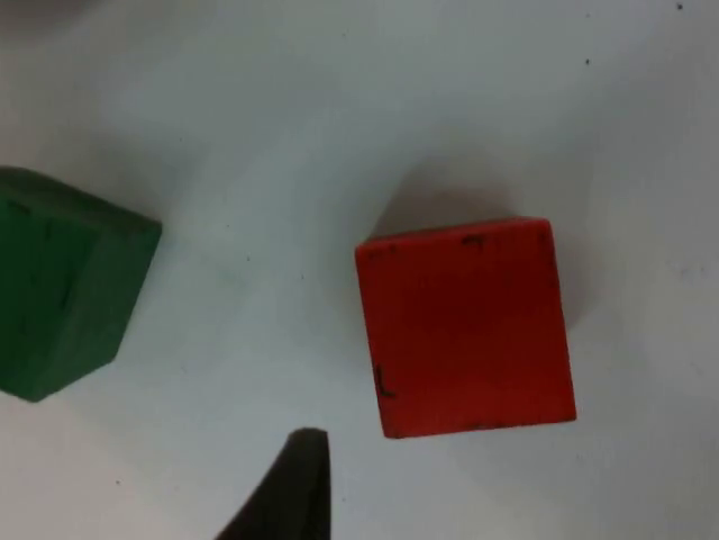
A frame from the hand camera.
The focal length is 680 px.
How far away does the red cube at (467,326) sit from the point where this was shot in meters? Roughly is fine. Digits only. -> 0.17
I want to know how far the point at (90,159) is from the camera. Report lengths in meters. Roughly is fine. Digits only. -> 0.22
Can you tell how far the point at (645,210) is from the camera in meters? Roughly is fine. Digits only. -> 0.21
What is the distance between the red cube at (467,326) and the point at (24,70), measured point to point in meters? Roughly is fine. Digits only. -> 0.16
